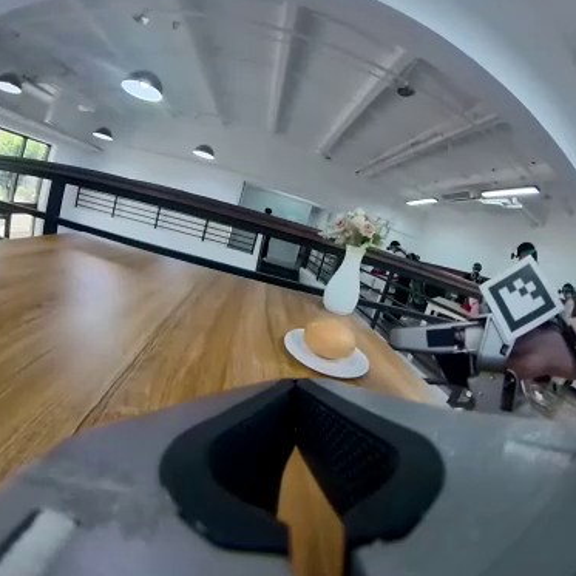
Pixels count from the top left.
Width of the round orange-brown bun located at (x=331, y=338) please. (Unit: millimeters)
82 mm.
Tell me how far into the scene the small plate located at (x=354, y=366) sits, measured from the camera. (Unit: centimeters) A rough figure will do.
36 cm.
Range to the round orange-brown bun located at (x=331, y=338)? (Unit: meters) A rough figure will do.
0.36 m.
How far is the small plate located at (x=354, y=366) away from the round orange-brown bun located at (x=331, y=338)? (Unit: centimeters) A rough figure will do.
7 cm.
